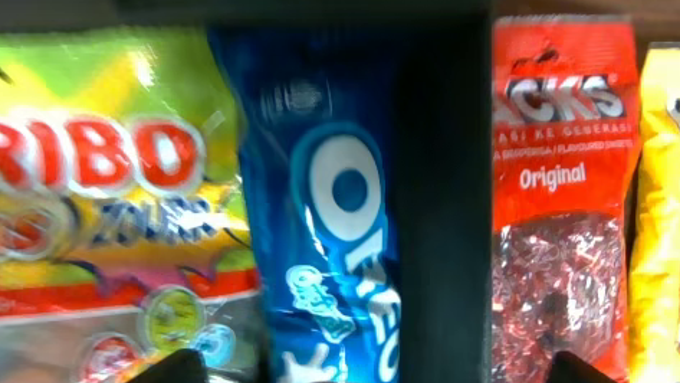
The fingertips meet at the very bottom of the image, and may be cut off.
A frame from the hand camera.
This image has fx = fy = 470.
Query: What forward distance along the gripper's axis separates the fingertips from the blue pack at pixel (312, 78)?
Result: 0.05 meters
Query: is it lined up with the blue pack at pixel (312, 78) within 0.03 meters or not
Return a boolean.
Result: False
